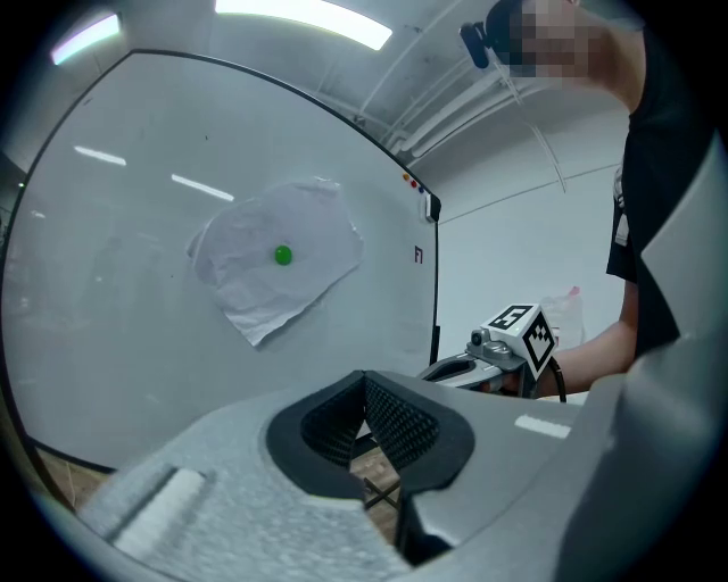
distance from the spot at pixel x=443, y=237 to the paper at x=272, y=267: 1724 mm
camera-to-spot at pixel x=427, y=273 distance: 635 mm
